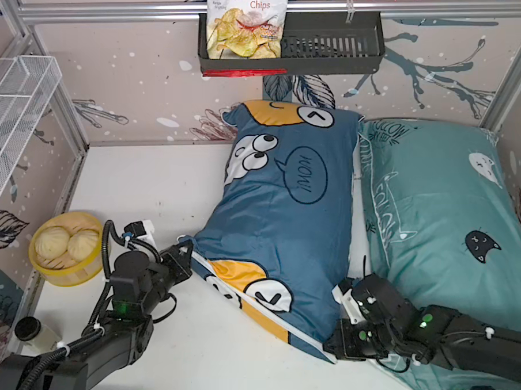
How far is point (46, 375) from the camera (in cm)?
47.6
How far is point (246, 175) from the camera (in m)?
0.97
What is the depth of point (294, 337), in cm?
83.1
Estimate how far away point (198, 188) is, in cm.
113.4
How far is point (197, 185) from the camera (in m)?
1.13
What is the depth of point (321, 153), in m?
1.02
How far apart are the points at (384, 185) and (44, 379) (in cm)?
77.1
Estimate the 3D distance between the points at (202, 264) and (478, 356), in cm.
51.6
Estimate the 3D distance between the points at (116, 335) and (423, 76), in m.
0.97
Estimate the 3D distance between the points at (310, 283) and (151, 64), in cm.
68.3
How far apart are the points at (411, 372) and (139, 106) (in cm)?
93.9
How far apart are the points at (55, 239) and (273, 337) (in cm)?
53.9
